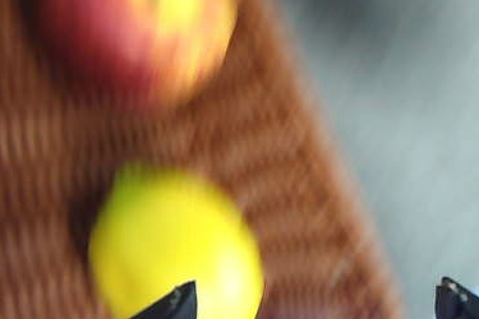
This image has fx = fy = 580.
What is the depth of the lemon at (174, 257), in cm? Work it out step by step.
Real span: about 7.4 cm
Edge pixels: (99, 214), (259, 305)
Span in the image = sqrt((259 - 99)^2 + (305 - 214)^2) = 184 px
Distance from the camera = focal length * real span / span in the image = 580 * 7.4 / 184 = 23.3 cm
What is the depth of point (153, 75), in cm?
22.1
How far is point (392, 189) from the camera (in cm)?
36.9
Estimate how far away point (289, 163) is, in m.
0.271
